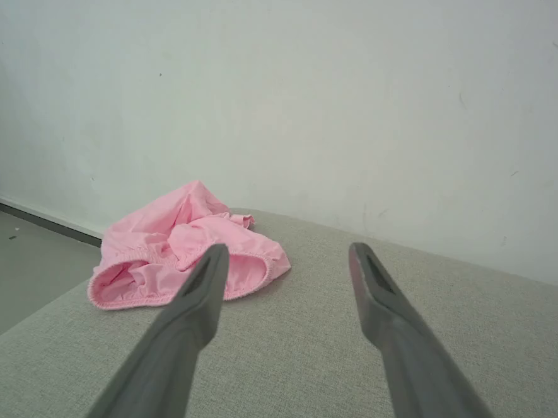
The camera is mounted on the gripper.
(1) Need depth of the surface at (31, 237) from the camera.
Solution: 116.4cm
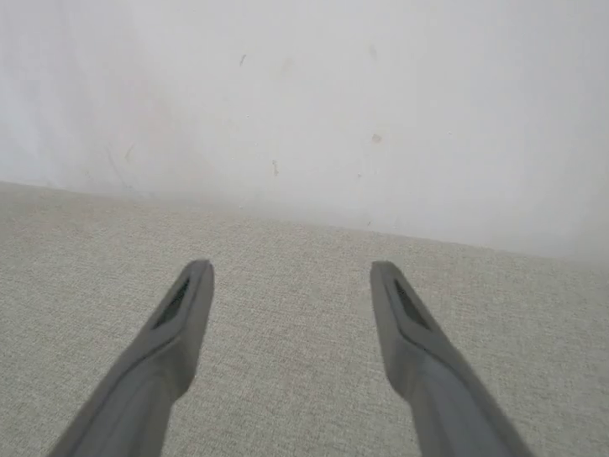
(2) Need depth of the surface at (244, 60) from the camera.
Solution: 45.7cm
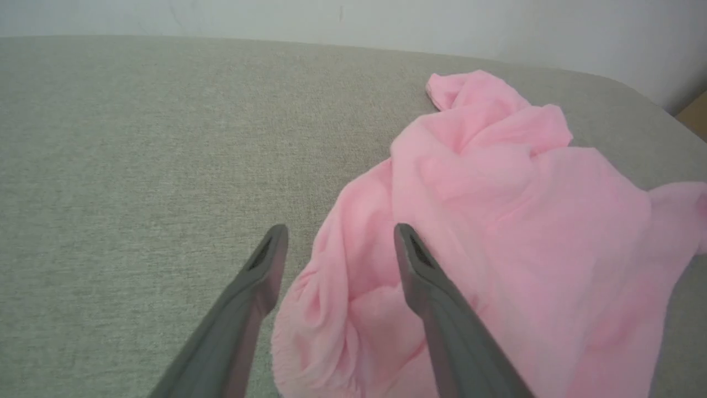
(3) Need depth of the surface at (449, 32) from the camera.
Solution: 52.2cm
